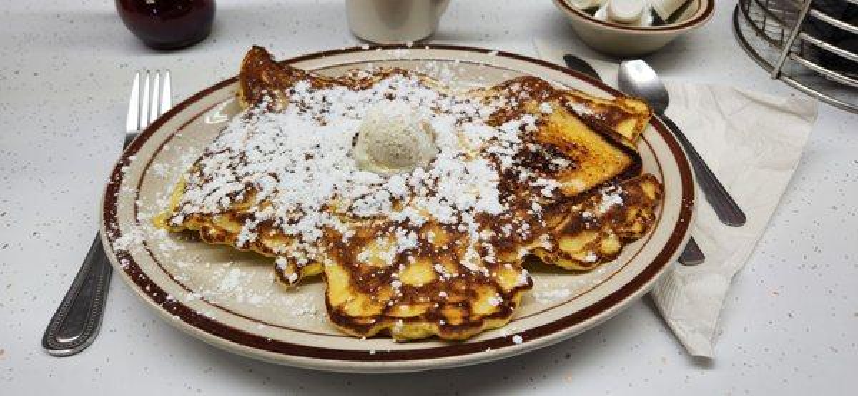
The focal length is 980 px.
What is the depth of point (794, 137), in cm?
62.6
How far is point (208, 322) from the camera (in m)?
0.471
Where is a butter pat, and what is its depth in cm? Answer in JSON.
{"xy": [393, 140], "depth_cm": 53.6}
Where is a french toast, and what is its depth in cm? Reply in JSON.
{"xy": [421, 210], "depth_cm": 52.1}
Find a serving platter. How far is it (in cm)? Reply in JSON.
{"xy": [299, 312], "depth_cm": 48.9}
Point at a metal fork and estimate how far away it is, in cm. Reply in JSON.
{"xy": [96, 265], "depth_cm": 54.0}
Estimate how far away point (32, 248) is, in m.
0.572
